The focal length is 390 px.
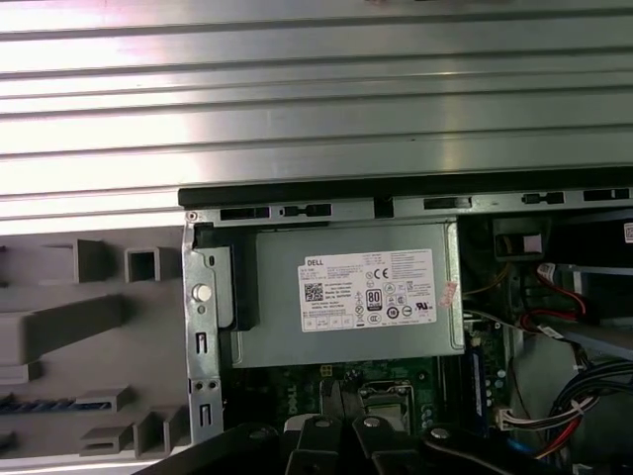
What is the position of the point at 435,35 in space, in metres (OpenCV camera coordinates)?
(0.120, -0.207, 0.387)

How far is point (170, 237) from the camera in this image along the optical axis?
14.72 inches

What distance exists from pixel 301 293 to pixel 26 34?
1.295 feet

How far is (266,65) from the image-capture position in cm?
38.4

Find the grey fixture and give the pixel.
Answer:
(90, 328)

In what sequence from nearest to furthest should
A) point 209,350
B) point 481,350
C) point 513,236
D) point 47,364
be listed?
point 209,350 < point 513,236 < point 481,350 < point 47,364

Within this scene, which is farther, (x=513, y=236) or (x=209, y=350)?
(x=513, y=236)

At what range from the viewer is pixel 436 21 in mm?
388

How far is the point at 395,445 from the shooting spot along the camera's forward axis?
3.80 inches

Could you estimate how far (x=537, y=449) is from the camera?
12.92 inches

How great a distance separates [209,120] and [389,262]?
0.825 ft

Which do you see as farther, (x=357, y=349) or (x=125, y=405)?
(x=125, y=405)

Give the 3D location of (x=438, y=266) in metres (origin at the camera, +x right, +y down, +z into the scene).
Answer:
(0.071, 0.014, 0.224)

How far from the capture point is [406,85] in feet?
1.27

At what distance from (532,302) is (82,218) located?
0.42 metres

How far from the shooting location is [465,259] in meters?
0.38

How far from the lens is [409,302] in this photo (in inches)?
8.78

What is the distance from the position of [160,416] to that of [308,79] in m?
0.35
